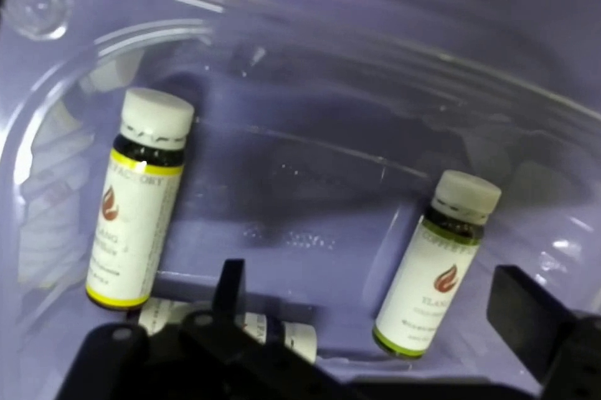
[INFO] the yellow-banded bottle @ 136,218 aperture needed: 0.024 metres
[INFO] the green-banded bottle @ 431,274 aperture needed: 0.024 metres
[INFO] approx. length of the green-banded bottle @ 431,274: 0.079 metres
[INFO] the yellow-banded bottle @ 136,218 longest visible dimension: 0.082 metres
